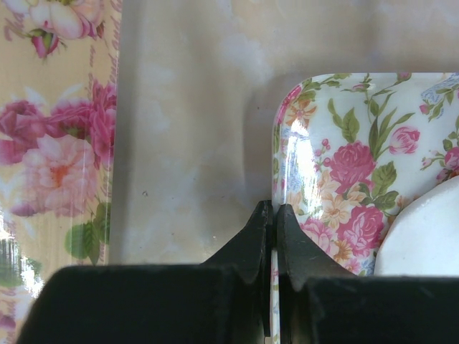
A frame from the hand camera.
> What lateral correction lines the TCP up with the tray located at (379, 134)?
Right: 54 mm.
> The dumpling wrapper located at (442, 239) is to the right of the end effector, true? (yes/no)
Yes.
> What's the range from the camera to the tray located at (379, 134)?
159 mm.
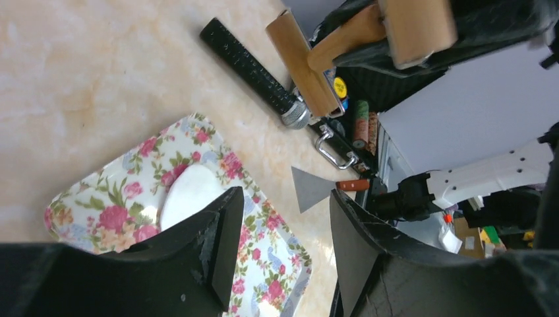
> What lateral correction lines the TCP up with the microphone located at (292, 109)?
Right: 13 mm.
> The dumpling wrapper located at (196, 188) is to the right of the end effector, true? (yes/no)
No.
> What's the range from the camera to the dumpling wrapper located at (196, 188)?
347 mm.
